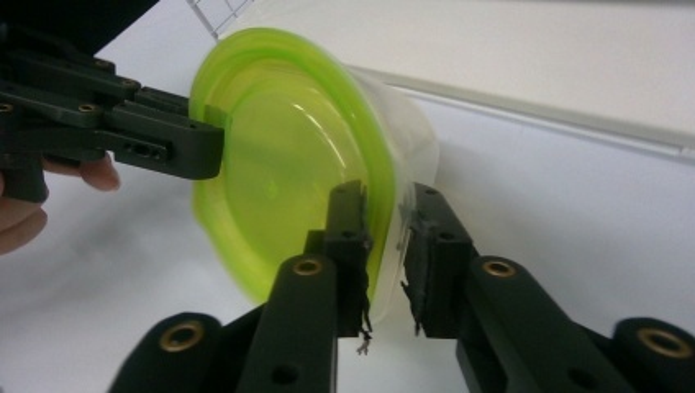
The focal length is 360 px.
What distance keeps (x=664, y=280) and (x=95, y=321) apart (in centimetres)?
27.7

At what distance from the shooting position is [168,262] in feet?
0.698

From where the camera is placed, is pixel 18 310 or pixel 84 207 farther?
pixel 84 207

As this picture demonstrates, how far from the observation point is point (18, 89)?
0.137 metres

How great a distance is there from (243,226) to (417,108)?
11.9cm

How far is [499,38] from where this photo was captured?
20.3 centimetres

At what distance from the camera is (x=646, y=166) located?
15.2cm

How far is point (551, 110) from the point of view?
17.0 cm

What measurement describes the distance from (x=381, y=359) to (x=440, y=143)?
4.47 inches

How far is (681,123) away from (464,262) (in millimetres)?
137

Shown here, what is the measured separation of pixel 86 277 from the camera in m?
0.229

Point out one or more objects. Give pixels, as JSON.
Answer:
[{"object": "clear wall", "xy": [410, 149]}]

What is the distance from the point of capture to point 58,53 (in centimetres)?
16.6

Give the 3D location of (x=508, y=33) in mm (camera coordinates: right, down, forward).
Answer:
(93, -93, 203)

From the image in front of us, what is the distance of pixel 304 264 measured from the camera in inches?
2.92

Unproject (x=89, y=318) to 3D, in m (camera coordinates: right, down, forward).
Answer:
(-0.153, 0.073, 0.209)

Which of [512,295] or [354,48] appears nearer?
[512,295]

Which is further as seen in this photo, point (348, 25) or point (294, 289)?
point (348, 25)
